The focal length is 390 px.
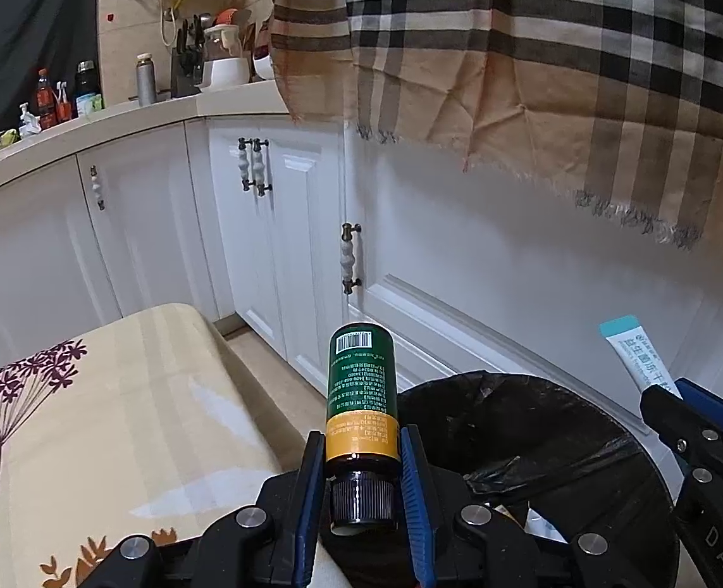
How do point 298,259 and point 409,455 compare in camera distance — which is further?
point 298,259

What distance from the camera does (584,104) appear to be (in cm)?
22.9

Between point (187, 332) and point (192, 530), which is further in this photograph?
point (187, 332)

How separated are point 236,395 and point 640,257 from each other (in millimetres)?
338

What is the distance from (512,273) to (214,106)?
0.737 meters

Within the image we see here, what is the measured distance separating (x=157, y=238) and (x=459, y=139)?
894mm

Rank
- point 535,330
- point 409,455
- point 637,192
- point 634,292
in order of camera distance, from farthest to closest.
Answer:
point 535,330 → point 634,292 → point 637,192 → point 409,455

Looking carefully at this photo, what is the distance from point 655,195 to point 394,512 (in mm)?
274

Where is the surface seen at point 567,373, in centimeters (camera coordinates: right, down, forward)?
(22.7, 8.1, 37.7)

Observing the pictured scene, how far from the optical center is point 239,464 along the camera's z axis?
16.5 cm

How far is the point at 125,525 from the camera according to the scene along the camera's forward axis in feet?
0.428

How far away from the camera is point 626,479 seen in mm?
235

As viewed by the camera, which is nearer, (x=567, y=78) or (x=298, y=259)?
(x=567, y=78)

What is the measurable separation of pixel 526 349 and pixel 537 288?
77 millimetres

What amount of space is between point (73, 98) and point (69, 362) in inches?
55.48

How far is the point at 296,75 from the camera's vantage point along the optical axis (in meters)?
0.415

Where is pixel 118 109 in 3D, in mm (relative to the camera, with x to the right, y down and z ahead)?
(-873, -708, 1101)

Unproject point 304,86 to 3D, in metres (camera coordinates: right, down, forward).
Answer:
(-0.068, -0.257, 0.425)

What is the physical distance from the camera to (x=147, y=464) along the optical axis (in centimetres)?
16.1

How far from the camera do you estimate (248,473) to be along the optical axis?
161mm

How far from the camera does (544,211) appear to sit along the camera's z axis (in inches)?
13.51

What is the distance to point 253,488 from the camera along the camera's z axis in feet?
0.507

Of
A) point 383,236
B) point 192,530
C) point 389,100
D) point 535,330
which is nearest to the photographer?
point 192,530
